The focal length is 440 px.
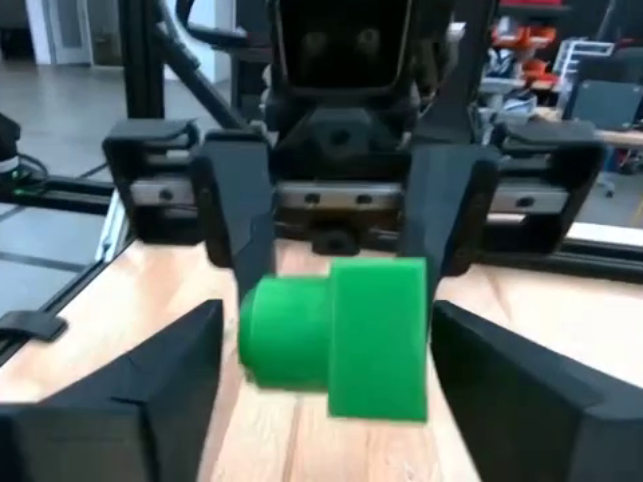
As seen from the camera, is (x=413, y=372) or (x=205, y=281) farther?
(x=205, y=281)

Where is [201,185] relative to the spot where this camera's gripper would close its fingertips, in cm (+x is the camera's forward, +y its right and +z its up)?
(4.2, -4.4, 3.9)

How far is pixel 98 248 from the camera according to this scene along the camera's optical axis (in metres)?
0.458

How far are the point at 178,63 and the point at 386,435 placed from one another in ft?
1.394

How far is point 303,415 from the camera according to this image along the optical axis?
0.303m

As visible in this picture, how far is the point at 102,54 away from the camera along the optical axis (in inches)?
201.39

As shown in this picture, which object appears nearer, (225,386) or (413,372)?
(413,372)

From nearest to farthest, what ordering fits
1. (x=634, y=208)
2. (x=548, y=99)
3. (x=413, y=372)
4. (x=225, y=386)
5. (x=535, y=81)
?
(x=413, y=372), (x=225, y=386), (x=535, y=81), (x=548, y=99), (x=634, y=208)

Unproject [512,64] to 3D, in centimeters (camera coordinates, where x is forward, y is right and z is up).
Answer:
(190.1, 80.3, 74.8)

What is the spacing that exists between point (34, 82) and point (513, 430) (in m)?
6.074

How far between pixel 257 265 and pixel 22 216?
2.700 m

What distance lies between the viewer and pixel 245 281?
0.125 meters

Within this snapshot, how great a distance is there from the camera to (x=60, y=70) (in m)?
5.041

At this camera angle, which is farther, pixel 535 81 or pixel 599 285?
pixel 535 81

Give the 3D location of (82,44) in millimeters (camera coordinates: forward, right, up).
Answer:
(4995, -2913, 2392)

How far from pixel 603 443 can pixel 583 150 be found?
0.127 meters

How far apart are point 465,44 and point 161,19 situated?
317 mm

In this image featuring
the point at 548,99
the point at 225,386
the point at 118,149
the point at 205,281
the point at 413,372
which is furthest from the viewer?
the point at 548,99

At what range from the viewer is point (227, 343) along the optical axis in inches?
14.27

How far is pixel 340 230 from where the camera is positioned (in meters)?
0.188

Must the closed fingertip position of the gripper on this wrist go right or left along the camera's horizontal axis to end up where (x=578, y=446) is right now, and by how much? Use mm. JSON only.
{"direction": "right", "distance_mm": 33}

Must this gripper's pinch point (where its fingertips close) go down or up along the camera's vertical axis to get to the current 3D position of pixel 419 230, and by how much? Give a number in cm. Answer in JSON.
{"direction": "up", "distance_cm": 2.2}

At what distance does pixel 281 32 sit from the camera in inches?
6.18

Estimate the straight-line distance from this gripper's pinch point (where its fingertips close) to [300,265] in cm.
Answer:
38.2

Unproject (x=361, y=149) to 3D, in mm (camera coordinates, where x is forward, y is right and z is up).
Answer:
(164, 14, 34)

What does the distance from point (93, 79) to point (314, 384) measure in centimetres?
599.2

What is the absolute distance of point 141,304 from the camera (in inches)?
15.53
